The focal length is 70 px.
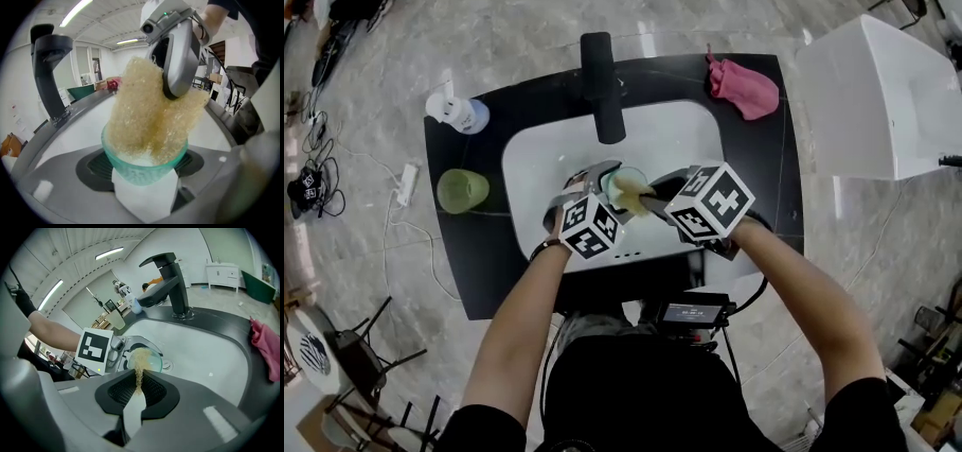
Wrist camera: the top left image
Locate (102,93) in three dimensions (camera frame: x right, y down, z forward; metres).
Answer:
(-0.144, -0.064, 0.226)

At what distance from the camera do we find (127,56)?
12.500ft

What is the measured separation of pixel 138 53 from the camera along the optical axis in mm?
3546

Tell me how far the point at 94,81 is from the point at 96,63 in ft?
4.220

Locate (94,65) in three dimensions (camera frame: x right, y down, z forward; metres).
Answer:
(-2.781, -2.706, 3.033)

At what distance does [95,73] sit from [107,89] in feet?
15.023

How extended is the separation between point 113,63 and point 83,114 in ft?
18.340

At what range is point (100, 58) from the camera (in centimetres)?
307.9

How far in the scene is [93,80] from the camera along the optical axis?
3.091 meters

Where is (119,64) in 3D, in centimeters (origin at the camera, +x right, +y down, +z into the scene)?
(-162.7, -346.0, 422.0)

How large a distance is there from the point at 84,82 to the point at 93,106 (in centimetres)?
403.4

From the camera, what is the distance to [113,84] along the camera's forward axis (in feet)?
0.850

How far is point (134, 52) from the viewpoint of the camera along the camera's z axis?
3.577m

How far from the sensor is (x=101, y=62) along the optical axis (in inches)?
127.37

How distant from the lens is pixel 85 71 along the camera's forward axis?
251.7 cm

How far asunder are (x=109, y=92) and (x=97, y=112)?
4.42 inches

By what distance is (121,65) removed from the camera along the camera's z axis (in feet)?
13.943
